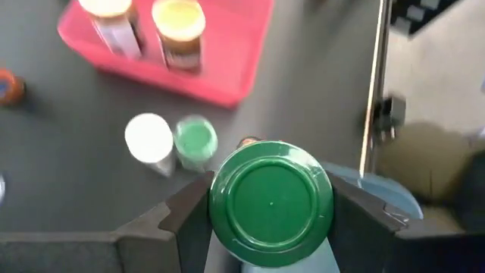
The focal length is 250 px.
1. Please check if the white-lidded spice jar near (148, 137)'s width goes beyond 4 cm.
A) Yes
B) No
A)
2. What's the spatial distance between the pink bin near (236, 17) and the white-lidded spice jar near (148, 137)?
A) 29.0 cm
B) 15.8 cm
A)
